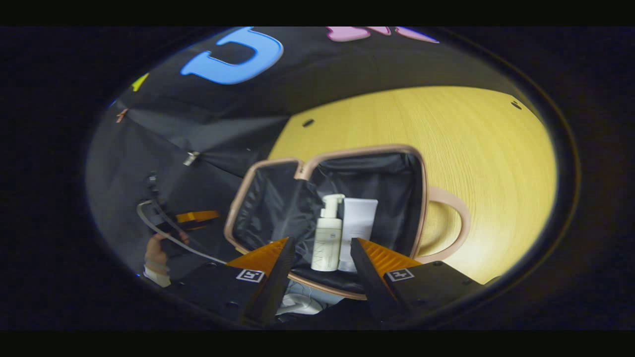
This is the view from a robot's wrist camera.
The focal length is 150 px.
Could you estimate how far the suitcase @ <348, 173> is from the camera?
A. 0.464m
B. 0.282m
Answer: B
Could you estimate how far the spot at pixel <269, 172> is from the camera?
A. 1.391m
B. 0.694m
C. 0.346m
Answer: C
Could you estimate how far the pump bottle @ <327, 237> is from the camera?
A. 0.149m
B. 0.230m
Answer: B
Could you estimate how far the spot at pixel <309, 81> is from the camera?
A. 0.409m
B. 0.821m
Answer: A
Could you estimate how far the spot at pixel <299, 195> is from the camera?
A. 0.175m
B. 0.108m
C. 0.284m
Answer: C
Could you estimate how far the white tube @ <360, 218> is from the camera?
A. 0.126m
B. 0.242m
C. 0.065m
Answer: B
